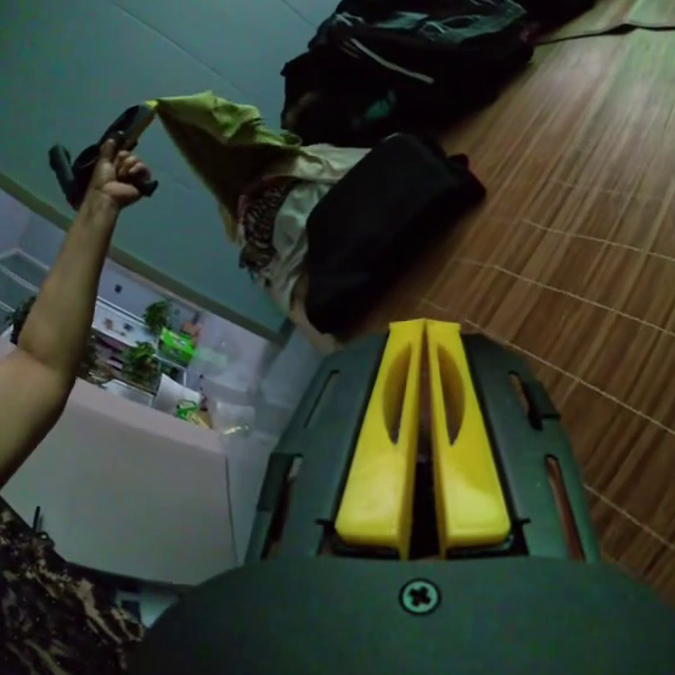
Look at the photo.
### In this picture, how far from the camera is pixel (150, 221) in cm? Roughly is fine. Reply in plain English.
In this image, the depth of pixel (150, 221) is roughly 157 centimetres.

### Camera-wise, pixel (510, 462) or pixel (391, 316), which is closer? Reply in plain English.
Comparing how far pixel (510, 462) and pixel (391, 316) are from the camera, the nearer is pixel (510, 462).

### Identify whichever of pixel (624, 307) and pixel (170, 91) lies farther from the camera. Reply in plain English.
Of pixel (624, 307) and pixel (170, 91), the one sitting further away is pixel (170, 91).

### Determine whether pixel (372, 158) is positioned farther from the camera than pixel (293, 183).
Nope

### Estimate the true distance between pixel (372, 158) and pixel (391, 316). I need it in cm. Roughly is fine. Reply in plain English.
The 3D distance between pixel (372, 158) and pixel (391, 316) comes to 31 centimetres.

